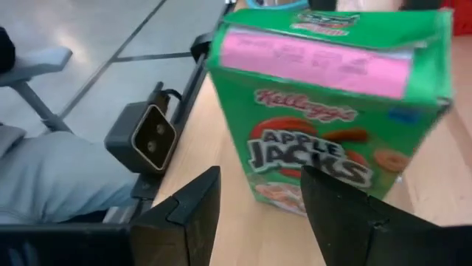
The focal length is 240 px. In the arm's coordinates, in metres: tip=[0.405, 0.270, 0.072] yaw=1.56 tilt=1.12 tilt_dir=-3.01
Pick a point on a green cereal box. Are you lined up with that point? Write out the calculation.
Green cereal box: at (332, 78)
Where the gripper would land if it went straight down: (282, 231)
Gap right in the image ≈ 0.031 m
Gap up in the image ≈ -0.002 m
Image right, in the arm's axes = (cos(yaw), sin(yaw)) = (cos(1.56), sin(1.56)) = (0.011, 1.000)
Image up, in the arm's axes = (-sin(yaw), cos(yaw)) = (-1.000, 0.011)
Move = gap right · image right + gap up · image up = 0.031 · (0.011, 1.000) + (-0.002) · (-1.000, 0.011) = (0.002, 0.031) m
Target = tip + move = (0.405, 0.270) + (0.002, 0.031) = (0.407, 0.301) m
Length of the move = √(0.002² + 0.031²) = 0.031 m
Lined up (within 0.02 m)? 0.031 ≥ 0.02, so no
